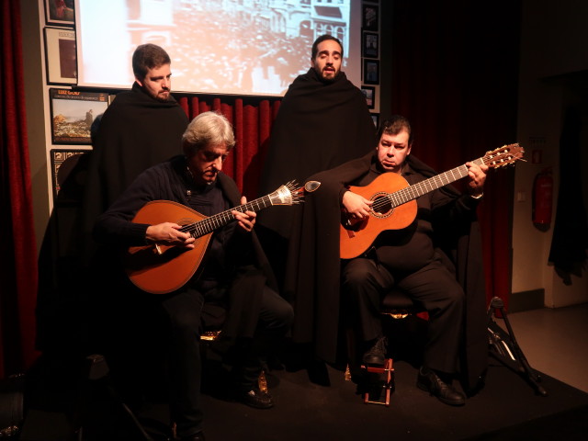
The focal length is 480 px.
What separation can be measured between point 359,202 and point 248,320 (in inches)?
33.5

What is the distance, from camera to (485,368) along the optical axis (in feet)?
8.31

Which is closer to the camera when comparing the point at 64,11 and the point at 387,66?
the point at 64,11

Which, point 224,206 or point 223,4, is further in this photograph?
point 223,4

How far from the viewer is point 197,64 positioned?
10.1ft

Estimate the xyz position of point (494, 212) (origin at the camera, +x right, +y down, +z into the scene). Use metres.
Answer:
(1.68, -0.07, 3.98)

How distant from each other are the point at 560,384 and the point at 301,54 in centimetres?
262

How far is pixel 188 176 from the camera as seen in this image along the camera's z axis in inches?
91.8

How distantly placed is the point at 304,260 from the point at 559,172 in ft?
9.19

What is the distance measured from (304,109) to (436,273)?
4.11 ft

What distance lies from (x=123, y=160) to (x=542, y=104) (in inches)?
137

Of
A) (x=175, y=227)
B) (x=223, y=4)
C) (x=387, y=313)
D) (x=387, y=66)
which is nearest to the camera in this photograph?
(x=175, y=227)

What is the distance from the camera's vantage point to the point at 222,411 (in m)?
2.33

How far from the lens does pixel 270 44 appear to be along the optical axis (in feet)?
10.6

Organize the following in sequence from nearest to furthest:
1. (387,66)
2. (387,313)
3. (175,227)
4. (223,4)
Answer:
(175,227) → (387,313) → (223,4) → (387,66)

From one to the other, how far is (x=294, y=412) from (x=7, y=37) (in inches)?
100

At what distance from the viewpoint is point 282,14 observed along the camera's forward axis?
10.6ft

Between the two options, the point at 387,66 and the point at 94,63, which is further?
the point at 387,66

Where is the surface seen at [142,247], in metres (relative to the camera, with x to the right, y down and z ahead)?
(-0.70, 0.12, 2.19)

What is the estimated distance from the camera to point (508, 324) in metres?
2.68

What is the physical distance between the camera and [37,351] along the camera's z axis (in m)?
2.87

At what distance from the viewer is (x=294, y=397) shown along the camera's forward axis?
2.50 metres

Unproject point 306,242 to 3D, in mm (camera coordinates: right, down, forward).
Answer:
(69, 119, 2631)
